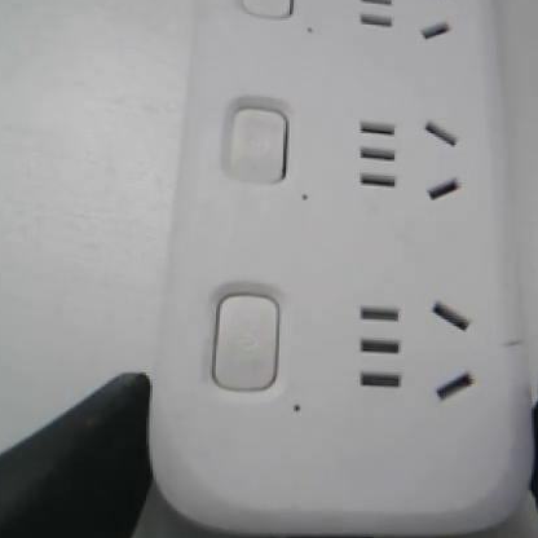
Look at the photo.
**Question:** What's the remaining forward stroke to the power strip at pixel <343, 252> in mm? No need to be exact. Reply in plain English.
**Answer:** It's 18 mm.

**Question:** How far must the arm move sideways so the gripper is aligned with the power strip at pixel <343, 252> in mm? No need to be exact. Reply in plain English.
**Answer:** 1 mm left.

**Question:** Self-check: in my camera frame, up or down to aim at the power strip at pixel <343, 252>? Reply in plain English.
**Answer:** Up, in its own frame.

